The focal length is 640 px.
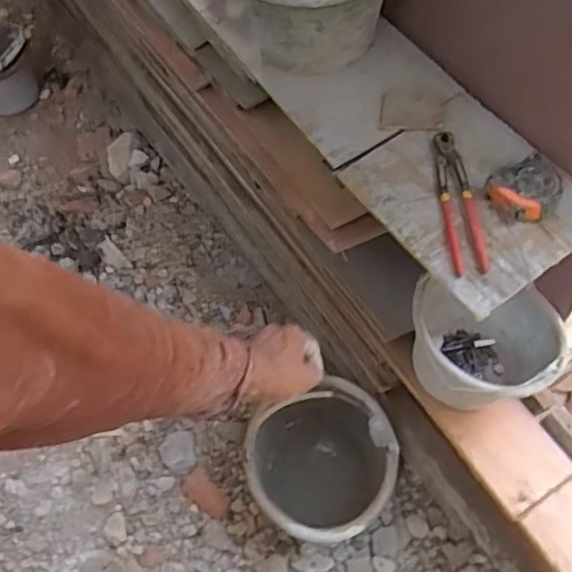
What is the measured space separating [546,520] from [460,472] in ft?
0.586

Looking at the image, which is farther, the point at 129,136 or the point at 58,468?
the point at 129,136

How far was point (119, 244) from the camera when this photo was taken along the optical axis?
177.6cm

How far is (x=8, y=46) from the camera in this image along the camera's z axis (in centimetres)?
193.5

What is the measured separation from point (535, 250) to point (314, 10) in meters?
0.451

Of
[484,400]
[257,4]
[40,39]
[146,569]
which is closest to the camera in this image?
[257,4]

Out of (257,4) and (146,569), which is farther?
(146,569)

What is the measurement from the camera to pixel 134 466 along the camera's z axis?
1443 millimetres

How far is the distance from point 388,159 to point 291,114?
0.175 m

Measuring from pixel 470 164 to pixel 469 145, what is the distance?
0.044m

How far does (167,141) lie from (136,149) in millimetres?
107

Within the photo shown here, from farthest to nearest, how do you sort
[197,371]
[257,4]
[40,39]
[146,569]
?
[40,39] → [146,569] → [257,4] → [197,371]

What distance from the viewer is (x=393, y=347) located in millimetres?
1213

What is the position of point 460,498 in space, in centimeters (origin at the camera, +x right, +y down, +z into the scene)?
(31.8, 38.5, 120.9)

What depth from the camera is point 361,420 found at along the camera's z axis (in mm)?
1337

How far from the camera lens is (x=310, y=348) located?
707 mm

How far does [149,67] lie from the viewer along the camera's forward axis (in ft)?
5.894

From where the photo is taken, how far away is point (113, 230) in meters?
1.792

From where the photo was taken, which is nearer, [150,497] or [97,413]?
[97,413]

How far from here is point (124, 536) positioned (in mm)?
1371

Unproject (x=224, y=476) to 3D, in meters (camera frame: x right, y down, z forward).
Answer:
(-0.133, 0.409, 1.411)

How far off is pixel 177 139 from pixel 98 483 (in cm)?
94.1

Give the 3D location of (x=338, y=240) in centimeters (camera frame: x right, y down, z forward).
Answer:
(8.8, -7.7, 107.3)
